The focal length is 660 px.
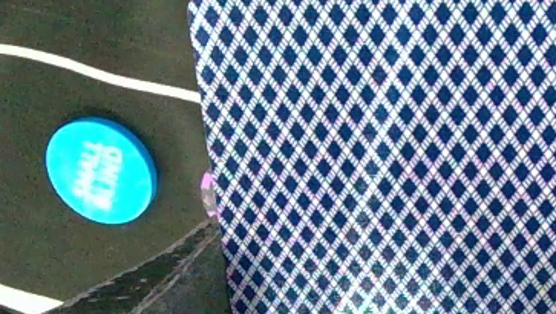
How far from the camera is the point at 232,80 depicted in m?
0.107

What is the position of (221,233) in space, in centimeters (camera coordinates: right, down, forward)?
(-0.9, 1.3, 11.9)

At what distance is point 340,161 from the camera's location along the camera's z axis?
0.348ft

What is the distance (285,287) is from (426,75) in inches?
1.77

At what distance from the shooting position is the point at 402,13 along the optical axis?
96 millimetres

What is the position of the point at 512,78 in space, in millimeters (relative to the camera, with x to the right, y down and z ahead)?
(35, -12, 94)

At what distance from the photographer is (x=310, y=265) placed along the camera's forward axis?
114mm

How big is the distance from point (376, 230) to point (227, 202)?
0.026 meters

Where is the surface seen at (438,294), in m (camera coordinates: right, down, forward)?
(0.027, 0.023, 0.109)

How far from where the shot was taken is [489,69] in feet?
0.310

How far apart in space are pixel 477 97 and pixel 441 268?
30mm

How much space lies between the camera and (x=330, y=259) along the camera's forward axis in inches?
4.44

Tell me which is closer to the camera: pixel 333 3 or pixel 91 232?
pixel 333 3

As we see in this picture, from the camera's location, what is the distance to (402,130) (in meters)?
0.101

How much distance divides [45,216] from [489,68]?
0.934 feet

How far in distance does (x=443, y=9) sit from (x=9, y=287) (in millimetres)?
329

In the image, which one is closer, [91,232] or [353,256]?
[353,256]

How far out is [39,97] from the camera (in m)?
0.310

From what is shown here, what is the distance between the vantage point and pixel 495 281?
0.106 metres

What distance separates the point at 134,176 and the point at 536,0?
23.8 cm
